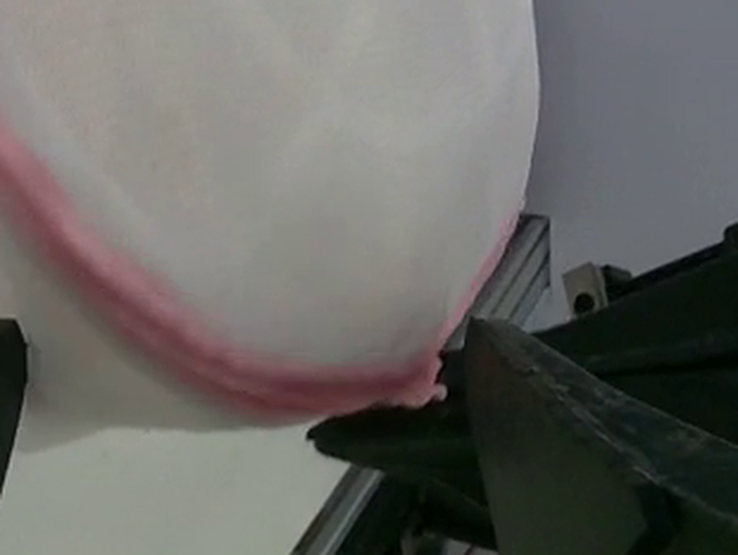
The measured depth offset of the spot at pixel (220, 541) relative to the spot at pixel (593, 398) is 303 mm.
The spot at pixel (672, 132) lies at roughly 748 mm from the camera.
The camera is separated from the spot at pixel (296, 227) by 155 mm.
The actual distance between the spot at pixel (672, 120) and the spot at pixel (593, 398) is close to 682 mm.
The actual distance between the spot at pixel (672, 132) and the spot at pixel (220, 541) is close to 508 mm.
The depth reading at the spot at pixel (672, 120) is 743 mm.
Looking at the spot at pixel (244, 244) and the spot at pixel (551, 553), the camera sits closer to the spot at pixel (551, 553).
